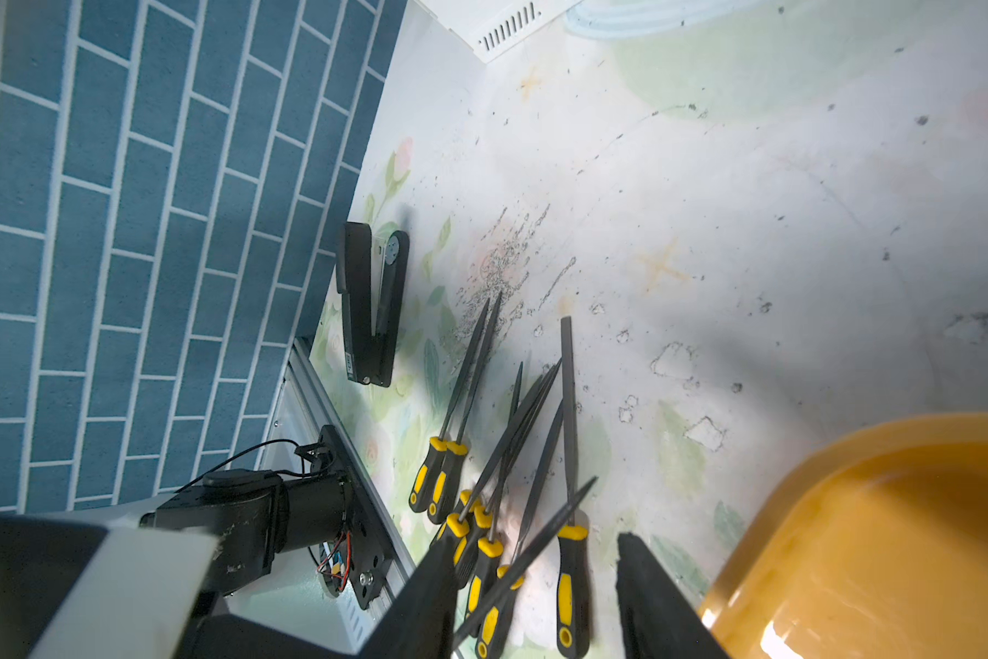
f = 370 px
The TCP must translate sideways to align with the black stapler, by 0.155m left.
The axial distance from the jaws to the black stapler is 0.278m.
